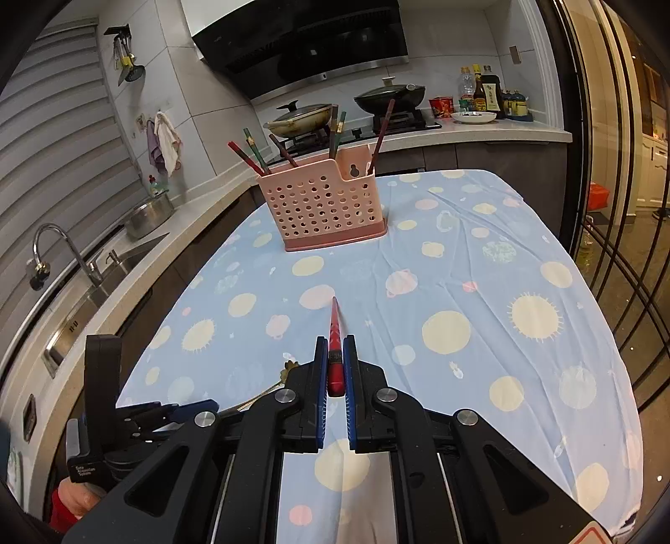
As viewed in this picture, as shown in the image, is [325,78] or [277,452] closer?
[277,452]

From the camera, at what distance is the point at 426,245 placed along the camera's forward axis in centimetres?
36.4

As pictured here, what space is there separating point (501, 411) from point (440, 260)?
0.707 ft

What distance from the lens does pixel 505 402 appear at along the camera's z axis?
0.167 meters

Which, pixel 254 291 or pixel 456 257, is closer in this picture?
pixel 456 257

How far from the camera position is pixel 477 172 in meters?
0.529

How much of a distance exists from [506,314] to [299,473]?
0.837 ft

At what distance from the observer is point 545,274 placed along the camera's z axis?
25.2 cm

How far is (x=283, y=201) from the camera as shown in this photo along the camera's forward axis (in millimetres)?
402

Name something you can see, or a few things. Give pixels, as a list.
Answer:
- red chopstick (335, 330)

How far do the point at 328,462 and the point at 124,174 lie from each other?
4.676 feet

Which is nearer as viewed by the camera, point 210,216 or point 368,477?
point 368,477

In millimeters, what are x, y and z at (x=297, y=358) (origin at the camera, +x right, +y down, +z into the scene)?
(-43, 84, 273)

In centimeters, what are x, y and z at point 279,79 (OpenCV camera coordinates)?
(-29.8, -106.1, 103.5)

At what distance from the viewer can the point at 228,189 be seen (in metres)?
0.878

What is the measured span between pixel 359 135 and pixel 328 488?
1064mm

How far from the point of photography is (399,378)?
223mm

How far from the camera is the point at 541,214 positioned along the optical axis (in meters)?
0.809
